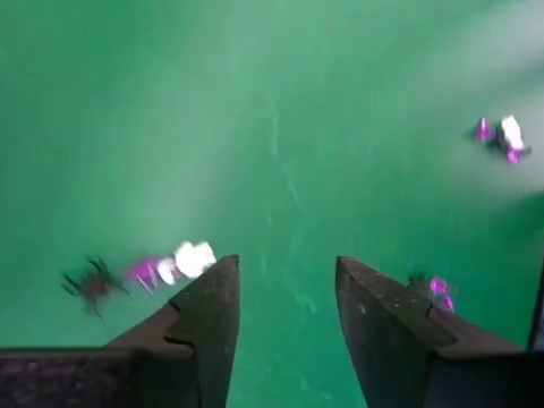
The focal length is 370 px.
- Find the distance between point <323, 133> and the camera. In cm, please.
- 29.1 centimeters
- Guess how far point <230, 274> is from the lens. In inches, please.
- 3.6 inches
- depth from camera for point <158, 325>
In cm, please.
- 6.4 centimeters
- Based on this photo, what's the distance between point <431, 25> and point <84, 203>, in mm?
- 345 millimeters
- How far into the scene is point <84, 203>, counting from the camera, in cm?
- 20.5 centimeters
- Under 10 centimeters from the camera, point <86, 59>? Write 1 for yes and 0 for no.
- 0
